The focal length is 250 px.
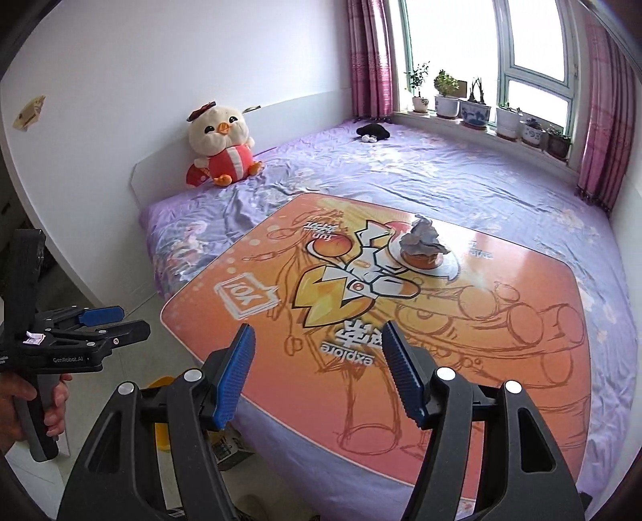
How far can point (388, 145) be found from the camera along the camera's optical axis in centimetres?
141.8

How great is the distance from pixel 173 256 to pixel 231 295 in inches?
24.82

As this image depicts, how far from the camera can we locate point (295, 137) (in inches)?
62.16

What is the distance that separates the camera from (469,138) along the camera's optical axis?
1.344 metres

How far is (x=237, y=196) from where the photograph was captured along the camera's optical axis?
3.392ft

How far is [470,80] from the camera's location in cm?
114.5

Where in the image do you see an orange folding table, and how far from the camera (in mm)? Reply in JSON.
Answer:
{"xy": [461, 344], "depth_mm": 219}

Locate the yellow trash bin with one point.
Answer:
(164, 432)

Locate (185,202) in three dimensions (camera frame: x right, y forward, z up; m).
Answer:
(-0.666, 1.062, 0.307)

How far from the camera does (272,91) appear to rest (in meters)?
1.289

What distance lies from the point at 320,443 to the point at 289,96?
5.847 ft

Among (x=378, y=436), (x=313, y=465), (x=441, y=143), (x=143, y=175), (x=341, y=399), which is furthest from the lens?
(x=441, y=143)

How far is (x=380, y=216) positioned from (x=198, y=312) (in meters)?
0.328

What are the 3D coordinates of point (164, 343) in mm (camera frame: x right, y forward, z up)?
(-853, 1102, -434)

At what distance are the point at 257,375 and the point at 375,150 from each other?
145.6 cm

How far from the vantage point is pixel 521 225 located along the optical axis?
75.0 cm

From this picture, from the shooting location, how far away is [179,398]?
6.1cm

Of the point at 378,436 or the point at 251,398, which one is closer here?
the point at 378,436

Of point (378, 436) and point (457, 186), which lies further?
point (457, 186)
